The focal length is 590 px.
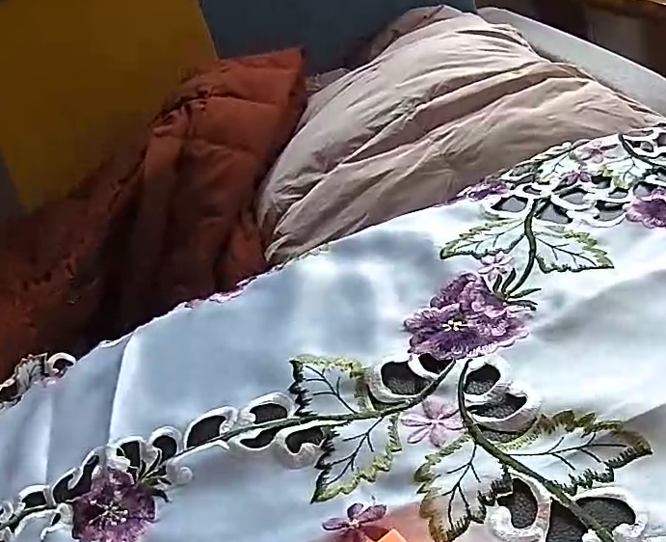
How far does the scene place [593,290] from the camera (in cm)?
28.2

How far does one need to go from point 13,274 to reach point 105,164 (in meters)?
0.200

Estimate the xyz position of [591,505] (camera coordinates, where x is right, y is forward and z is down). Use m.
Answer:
(0.096, 0.194, 0.087)

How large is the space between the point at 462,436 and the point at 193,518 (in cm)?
13.3

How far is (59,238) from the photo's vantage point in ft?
2.364

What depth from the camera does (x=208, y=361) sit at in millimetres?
351

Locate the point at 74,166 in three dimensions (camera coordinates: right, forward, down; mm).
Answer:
(-405, 857, -177)

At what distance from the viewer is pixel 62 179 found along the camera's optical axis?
861mm

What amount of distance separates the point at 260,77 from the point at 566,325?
522 mm

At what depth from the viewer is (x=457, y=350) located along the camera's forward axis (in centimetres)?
28.2

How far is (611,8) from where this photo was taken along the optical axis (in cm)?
74.1

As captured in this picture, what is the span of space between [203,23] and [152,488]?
0.712m

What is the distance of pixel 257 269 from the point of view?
571mm

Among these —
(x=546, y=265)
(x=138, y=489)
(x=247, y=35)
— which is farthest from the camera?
(x=247, y=35)

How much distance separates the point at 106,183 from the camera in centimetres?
69.9

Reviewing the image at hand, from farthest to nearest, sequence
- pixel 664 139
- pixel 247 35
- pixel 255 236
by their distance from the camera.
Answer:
pixel 247 35, pixel 255 236, pixel 664 139

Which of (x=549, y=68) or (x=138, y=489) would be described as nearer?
(x=138, y=489)

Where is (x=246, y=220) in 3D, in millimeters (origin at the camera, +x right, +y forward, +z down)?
(-89, 600, -53)

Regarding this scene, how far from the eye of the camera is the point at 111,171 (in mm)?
732

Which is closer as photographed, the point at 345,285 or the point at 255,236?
the point at 345,285

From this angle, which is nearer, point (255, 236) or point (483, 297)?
point (483, 297)

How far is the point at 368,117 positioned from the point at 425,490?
1.317ft

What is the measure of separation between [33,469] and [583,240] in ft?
1.203
